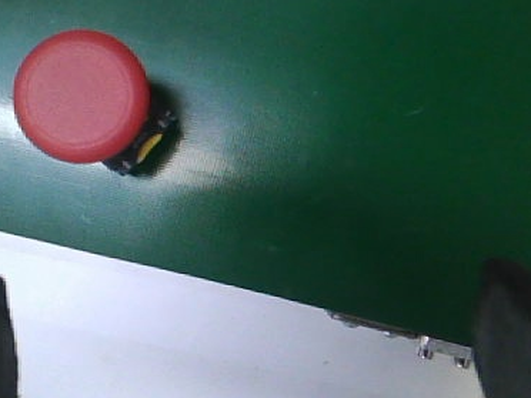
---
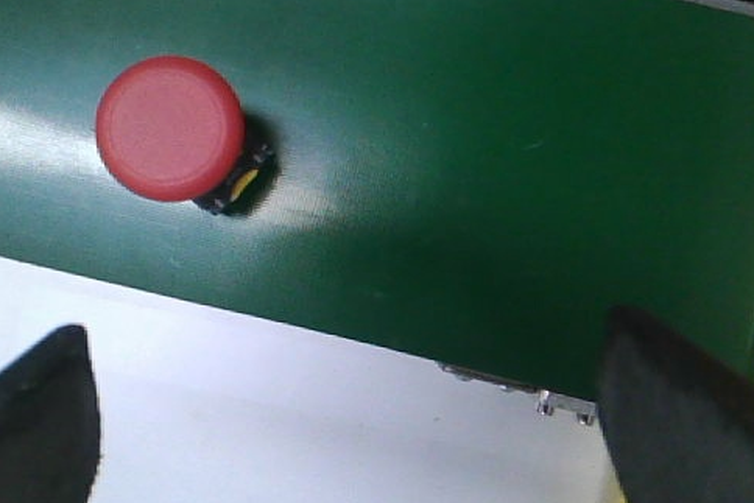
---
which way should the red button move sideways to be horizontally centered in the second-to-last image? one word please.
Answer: Right
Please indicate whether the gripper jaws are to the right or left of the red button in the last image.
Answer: Right
